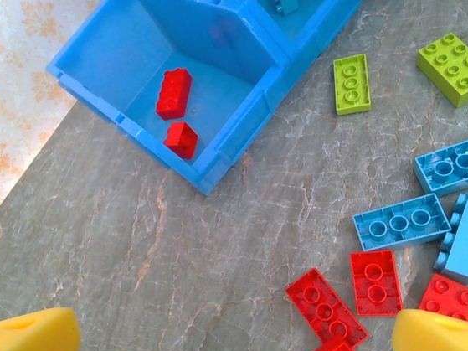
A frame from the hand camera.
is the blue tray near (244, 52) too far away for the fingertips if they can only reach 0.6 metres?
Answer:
No.
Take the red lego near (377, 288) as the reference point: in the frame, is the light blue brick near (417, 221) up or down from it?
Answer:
Up.
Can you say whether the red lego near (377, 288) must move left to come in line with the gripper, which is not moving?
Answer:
Yes.
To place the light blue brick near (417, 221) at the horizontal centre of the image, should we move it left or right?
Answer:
Left.
